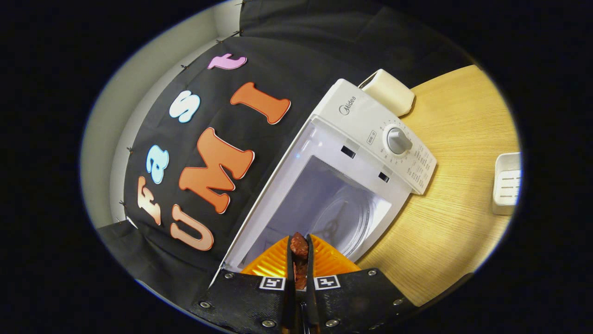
Which is the far one, the microwave oven at pixel (366, 139) or the surface at (385, 236)? Reply in plain English.
Answer:
The surface at (385, 236) is deeper.
Which is the far one, the surface at (179, 174) or the dial at pixel (397, 140)? Reply in plain English.
Answer:
The surface at (179, 174) is deeper.
Which is the far one, the surface at (375, 90) or the surface at (387, 226)? Reply in plain English.
Answer:
The surface at (375, 90) is deeper.
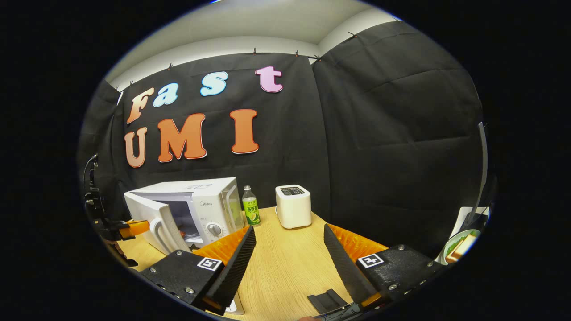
Which is the far one, the wooden table at pixel (285, 267) or the white toaster at pixel (293, 206)? Reply in plain English.
Answer:
The white toaster is deeper.
Which is the far one, the white microwave at pixel (214, 205) or the green-labelled bottle at pixel (250, 206)? Reply in plain English.
Answer:
The green-labelled bottle is deeper.
Which is the far one, the surface at (172, 156) or the surface at (209, 192)? Reply in plain English.
Answer:
The surface at (172, 156) is deeper.
